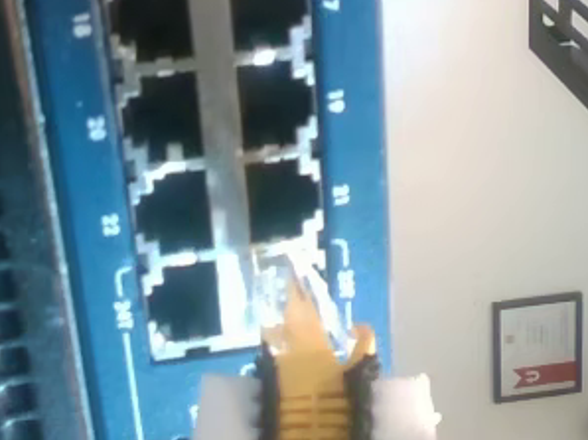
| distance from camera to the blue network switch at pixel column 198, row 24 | 151 millimeters. |
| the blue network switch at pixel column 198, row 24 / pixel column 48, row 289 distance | 38 millimeters. |
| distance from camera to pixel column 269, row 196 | 164 millimeters. |
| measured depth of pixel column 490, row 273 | 4662 millimeters. |
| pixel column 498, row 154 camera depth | 4388 millimeters. |
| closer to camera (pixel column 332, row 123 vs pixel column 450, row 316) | Pixel column 332, row 123. |
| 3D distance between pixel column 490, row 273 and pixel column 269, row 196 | 4567 millimeters. |
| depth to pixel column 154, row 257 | 165 millimeters. |
